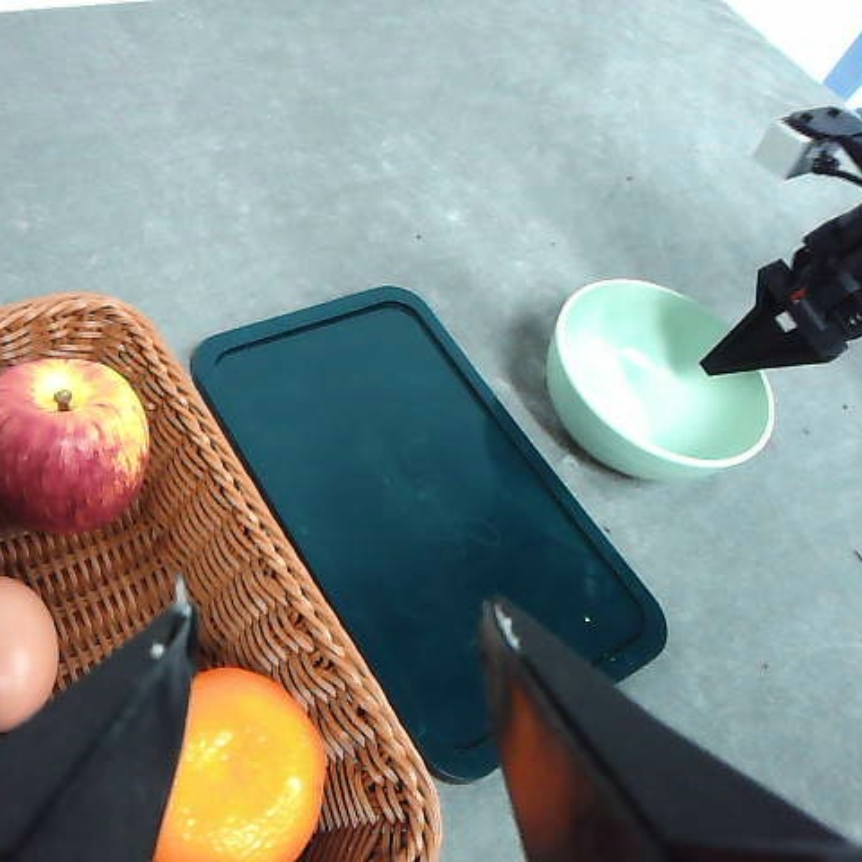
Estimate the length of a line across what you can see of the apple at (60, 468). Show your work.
Actual size ≈ 7.5 cm
Opposite edges: (55, 530), (71, 358)
Size in pixels = √((71 - 55)² + (530 - 358)²) = 173 px
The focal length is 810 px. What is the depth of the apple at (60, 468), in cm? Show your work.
Distance = focal length · actual size / size in pixels = 810 · 7.5 / 173 = 35.1 cm
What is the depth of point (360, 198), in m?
0.590
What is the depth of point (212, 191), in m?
0.555
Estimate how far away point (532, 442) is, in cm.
48.9
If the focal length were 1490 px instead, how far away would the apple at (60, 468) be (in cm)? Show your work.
Distance = focal length · actual size / size in pixels = 1490 · 7.5 / 173 = 64.6 cm
